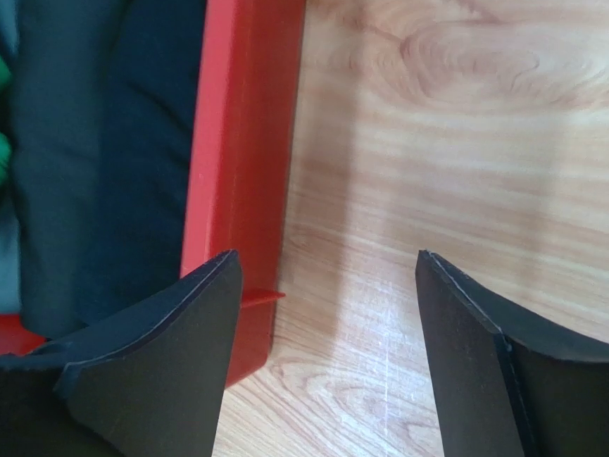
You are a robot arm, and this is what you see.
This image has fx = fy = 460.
Q: Tell me: right or left, which direction moves the gripper away from the red plastic tray at <239, 134>?
A: right
Q: Picture the gripper moving 42 mm forward the way it points: would its fingertips end up short of the red plastic tray at <239, 134>?
A: yes
